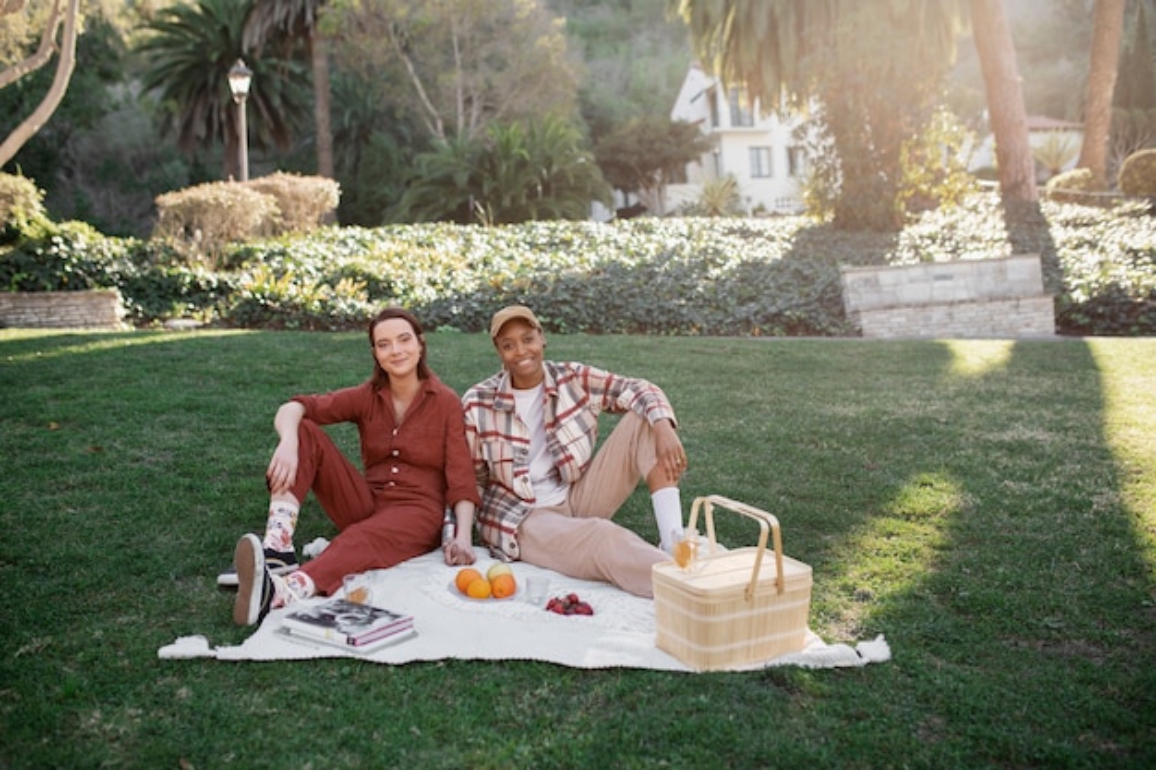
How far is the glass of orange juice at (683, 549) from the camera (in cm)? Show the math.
Opposite edges: (690, 529), (681, 570)
True span ≈ 13.5 cm
Apparent span = sqrt((690 - 681)^2 + (570 - 529)^2) = 42 px
Focal length ≈ 990 px
Distance from the camera = focal length * true span / apparent span = 990 * 13.5 / 42 = 318.2 cm
